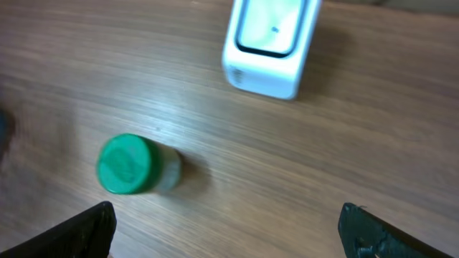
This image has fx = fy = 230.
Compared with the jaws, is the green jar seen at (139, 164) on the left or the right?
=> Left
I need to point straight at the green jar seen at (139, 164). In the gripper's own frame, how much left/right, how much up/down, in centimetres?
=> Left 9.2 centimetres; down 6.3 centimetres
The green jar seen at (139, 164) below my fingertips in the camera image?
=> No
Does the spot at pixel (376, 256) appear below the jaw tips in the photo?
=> Yes
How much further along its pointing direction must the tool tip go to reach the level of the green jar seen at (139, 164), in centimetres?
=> 13.1 centimetres
